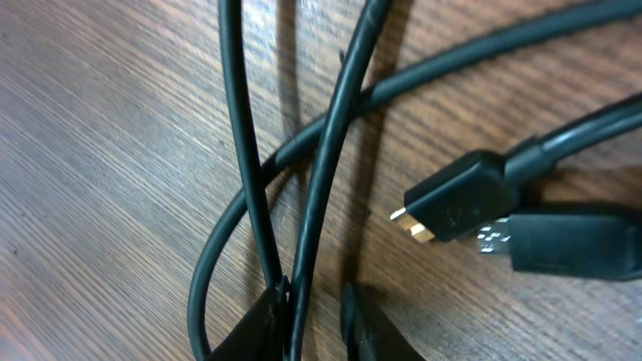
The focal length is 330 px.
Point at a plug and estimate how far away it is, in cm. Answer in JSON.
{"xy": [576, 240], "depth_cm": 6.8}
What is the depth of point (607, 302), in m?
0.073
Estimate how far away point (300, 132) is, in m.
0.092
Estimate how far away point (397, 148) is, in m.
0.084
